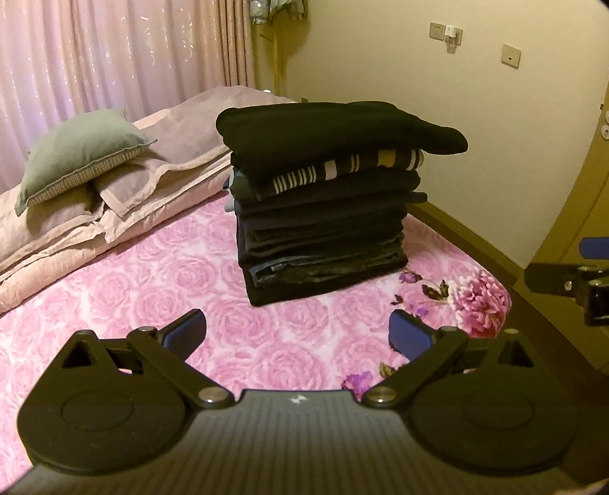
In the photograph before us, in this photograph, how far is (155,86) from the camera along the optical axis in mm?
1393

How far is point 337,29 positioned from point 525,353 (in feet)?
6.534

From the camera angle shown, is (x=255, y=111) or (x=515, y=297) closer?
(x=255, y=111)

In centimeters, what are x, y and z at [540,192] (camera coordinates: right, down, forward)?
(116.0, -26.9, 102.2)

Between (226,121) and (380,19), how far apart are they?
1.391 metres

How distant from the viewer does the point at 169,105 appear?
1.530 metres

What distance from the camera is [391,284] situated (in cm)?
58.9

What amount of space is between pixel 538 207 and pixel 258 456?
5.188 feet

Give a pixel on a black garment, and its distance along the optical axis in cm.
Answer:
(335, 131), 39.2 cm

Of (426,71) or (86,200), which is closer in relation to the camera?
(86,200)

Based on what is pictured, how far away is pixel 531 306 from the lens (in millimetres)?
1210

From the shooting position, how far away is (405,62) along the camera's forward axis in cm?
126.5

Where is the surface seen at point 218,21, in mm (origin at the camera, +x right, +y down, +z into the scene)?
(-550, -1456, 1342)

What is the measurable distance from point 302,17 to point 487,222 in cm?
179.3

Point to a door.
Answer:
(596,188)

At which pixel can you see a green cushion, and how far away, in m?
[80,154], 0.512 m

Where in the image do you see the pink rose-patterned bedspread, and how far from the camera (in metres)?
(149, 288), 0.579 metres

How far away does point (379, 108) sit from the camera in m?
0.442

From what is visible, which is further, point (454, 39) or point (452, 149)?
point (454, 39)

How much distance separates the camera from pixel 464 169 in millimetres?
1345

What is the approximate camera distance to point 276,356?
19.03 inches
